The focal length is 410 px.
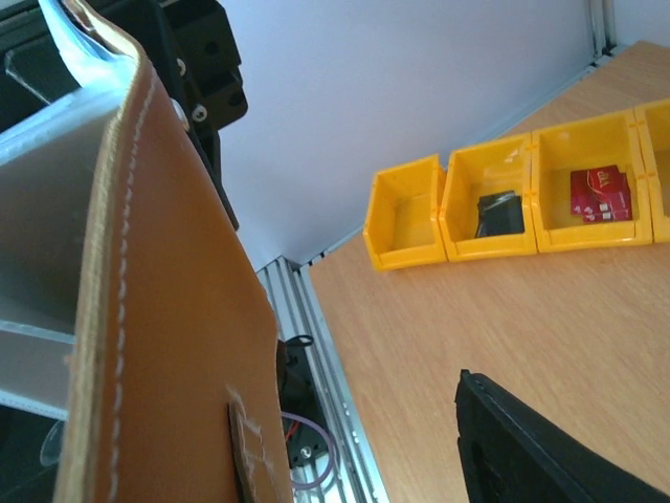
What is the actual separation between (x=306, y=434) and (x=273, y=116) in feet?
1.610

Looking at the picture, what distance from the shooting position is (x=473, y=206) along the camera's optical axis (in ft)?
2.169

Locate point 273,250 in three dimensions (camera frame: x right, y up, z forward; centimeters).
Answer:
(-12.1, -0.5, 85.5)

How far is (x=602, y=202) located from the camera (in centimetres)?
54.6

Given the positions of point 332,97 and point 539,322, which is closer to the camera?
point 539,322

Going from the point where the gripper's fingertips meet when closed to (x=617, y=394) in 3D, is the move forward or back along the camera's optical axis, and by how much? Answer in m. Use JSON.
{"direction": "forward", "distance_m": 0.325}

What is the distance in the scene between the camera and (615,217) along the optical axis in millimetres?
526

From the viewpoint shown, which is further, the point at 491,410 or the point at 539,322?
the point at 539,322

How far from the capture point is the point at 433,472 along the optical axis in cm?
47.1

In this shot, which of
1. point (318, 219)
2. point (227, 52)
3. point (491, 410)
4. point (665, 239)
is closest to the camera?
point (491, 410)

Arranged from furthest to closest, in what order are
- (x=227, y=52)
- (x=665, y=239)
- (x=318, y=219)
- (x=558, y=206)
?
(x=318, y=219) → (x=558, y=206) → (x=665, y=239) → (x=227, y=52)

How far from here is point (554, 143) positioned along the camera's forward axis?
0.584 m

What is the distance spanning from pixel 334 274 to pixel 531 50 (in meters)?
0.531

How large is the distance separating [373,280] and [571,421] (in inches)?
13.63

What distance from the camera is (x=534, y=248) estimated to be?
1.751 feet

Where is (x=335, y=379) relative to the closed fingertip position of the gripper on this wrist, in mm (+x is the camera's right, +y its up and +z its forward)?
(5, -163, 523)

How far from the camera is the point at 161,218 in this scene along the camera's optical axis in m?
0.067

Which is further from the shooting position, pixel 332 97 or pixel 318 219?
pixel 318 219

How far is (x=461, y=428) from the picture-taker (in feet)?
0.312

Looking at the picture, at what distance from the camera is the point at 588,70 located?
0.734 metres

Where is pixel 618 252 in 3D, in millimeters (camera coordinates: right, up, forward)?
(354, -4, 504)

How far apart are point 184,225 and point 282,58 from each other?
24.46 inches

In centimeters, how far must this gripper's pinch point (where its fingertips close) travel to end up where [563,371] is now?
46.0

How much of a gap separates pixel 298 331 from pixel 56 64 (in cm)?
62.1

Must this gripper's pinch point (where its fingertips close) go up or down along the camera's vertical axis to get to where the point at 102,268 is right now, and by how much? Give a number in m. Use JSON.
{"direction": "up", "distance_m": 0.031}

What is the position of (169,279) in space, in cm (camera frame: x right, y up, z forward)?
(-2.6, -0.5, 6.6)

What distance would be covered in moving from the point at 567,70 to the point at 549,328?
1.775 ft
